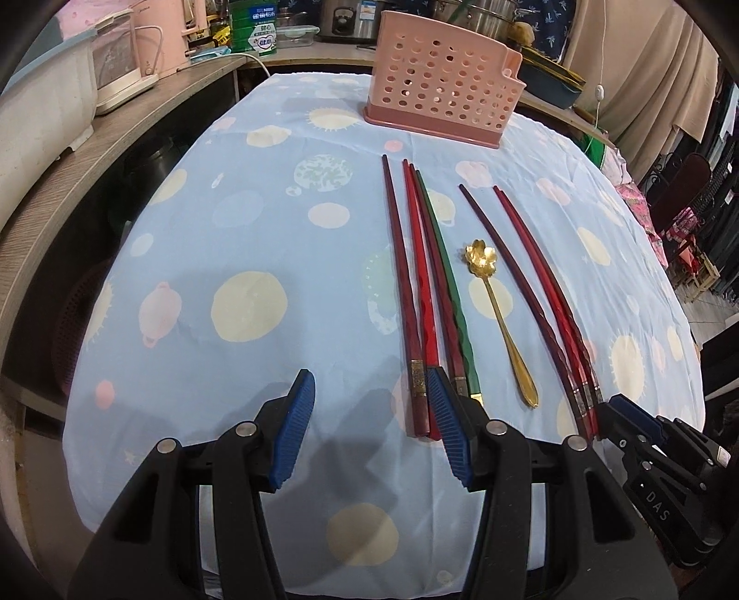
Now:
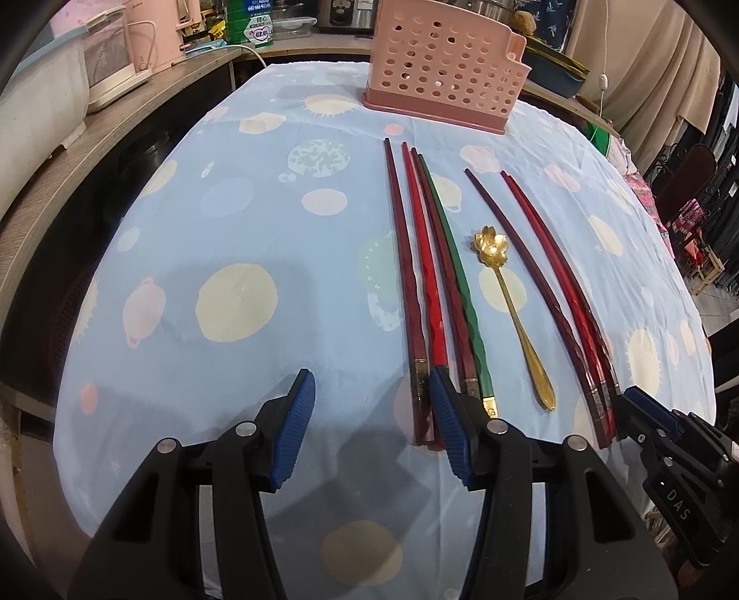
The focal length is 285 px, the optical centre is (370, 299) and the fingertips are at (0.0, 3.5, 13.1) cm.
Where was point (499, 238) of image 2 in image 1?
[488, 250]
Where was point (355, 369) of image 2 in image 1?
[354, 369]
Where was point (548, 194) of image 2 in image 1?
[538, 207]
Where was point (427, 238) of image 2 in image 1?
[423, 251]
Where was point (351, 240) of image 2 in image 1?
[353, 252]
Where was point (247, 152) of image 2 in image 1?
[255, 164]
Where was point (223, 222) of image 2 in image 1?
[235, 232]
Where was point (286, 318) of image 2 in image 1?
[294, 322]
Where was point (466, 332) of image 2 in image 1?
[456, 336]
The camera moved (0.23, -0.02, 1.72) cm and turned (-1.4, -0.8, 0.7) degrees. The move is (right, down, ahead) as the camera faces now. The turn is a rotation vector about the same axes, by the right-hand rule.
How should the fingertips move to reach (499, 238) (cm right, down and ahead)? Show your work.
Same point in image 1: (488, 250)
Lens distortion: small
With the camera's turn undone = (488, 250) rotated by (1.4, 0.8, -0.7) degrees = (493, 241)
Shift in x = 493 − 499 = -6 px, too small to triangulate
Estimated depth ≈ 17.1 cm
Right of the camera ≈ 8.5 cm
Down from the camera ≈ -4.0 cm
From the fingertips = (right, down, depth) − fingertips = (8.5, -4.0, 17.1) − (0.0, 3.5, 13.1) = (8.5, -7.5, 4.0) cm
Between the fingers? no
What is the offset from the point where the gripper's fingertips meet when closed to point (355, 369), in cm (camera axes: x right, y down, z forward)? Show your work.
Same point in image 1: (354, 369)
Lens distortion: small
With the camera's turn undone = (354, 369) rotated by (1.4, 0.8, -0.7) degrees = (359, 362)
Shift in y = 362 − 369 = -7 px, too small to triangulate
Estimated depth ≈ 12.8 cm
Right of the camera = (x − centre x) × depth ÷ focal length = (355 − 370) × 12.8 ÷ 285 = -0.7 cm
Down from the camera = (y − centre y) × depth ÷ focal length = (369 − 299) × 12.8 ÷ 285 = 3.1 cm
From the fingertips = (right, down, depth) − fingertips = (-0.7, 3.1, 12.8) − (0.0, 3.5, 13.1) = (-0.7, -0.4, -0.3) cm
Between the fingers? yes
